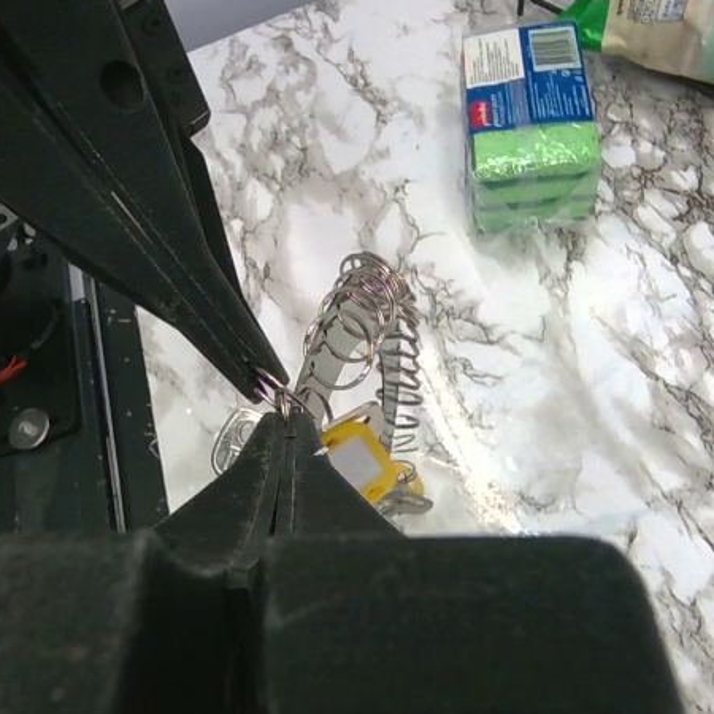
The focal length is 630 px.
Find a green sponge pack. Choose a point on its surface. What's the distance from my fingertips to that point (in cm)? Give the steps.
Where the fingertips would meet: at (288, 428), depth ≈ 14.9 cm
Green sponge pack: at (530, 121), depth ≈ 37.5 cm
Ahead = object depth - fingertip depth = 37.5 - 14.9 = 22.6 cm
Right of the fingertips ≈ 13.8 cm
Down from the fingertips ≈ -15.6 cm
Distance = √(ahead² + right² + down²) = √(22.6² + 13.8² + (-15.6)²) = 30.7 cm
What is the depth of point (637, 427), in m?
0.343
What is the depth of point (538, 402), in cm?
36.3
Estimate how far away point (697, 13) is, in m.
0.376
